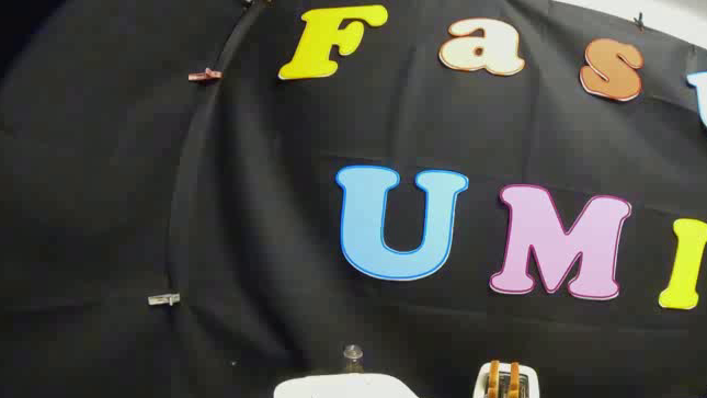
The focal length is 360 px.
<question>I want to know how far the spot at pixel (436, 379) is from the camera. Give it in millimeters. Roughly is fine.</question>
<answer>742</answer>
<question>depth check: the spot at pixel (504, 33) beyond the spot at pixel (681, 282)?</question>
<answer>Yes</answer>
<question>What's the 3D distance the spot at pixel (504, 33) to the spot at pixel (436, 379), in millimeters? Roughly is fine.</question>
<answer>1076</answer>
